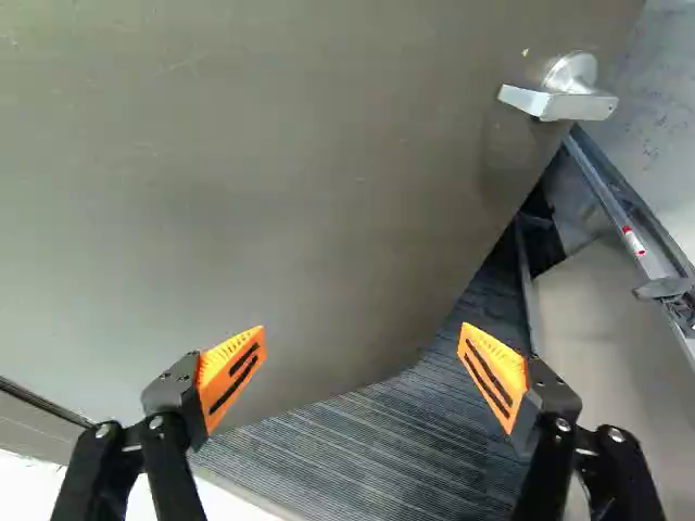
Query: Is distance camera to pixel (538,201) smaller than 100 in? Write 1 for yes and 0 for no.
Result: 1
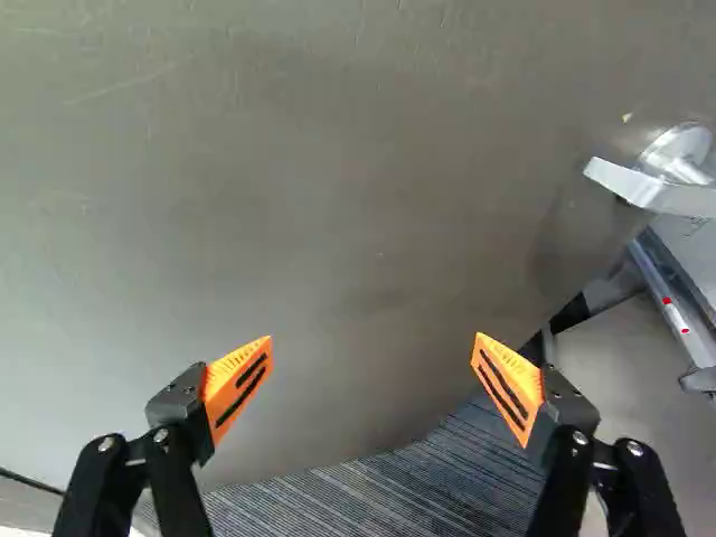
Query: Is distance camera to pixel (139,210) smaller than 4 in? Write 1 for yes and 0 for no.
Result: 0
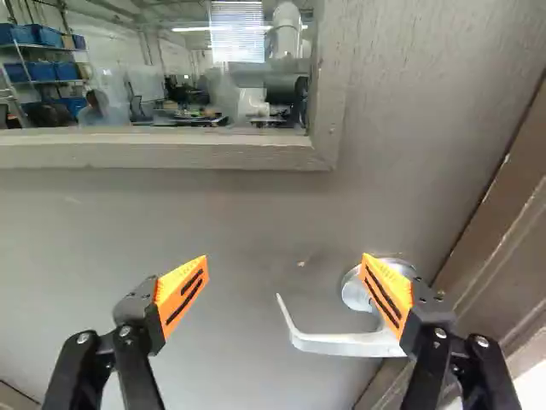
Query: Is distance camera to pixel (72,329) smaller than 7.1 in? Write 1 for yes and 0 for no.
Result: 0
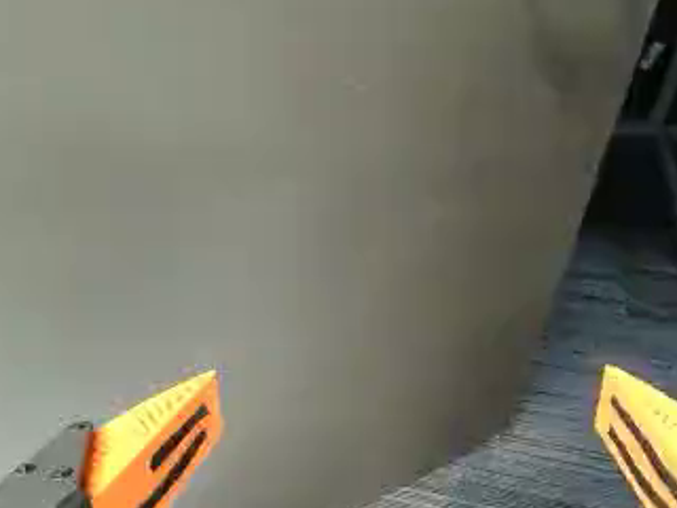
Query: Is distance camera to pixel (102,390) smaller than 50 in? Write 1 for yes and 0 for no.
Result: 1
